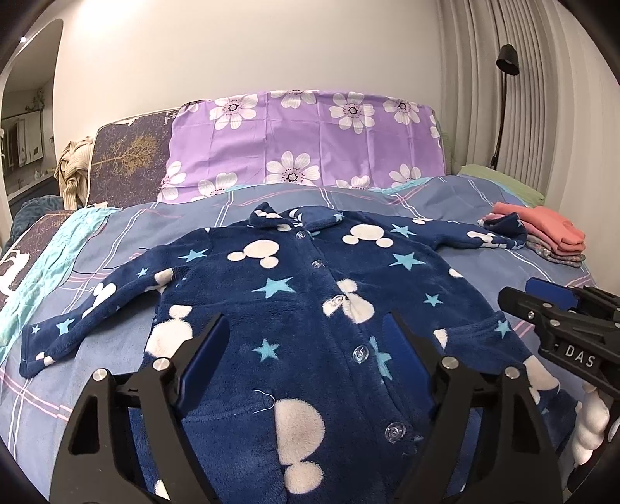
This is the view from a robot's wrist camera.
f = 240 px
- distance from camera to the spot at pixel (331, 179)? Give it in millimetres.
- 1011 mm
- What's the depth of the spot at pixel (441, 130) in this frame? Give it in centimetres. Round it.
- 110 cm
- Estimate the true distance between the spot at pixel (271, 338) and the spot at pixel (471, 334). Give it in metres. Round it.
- 0.22 m
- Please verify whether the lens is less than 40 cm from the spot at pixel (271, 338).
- Yes
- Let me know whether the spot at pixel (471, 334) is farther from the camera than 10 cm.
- Yes
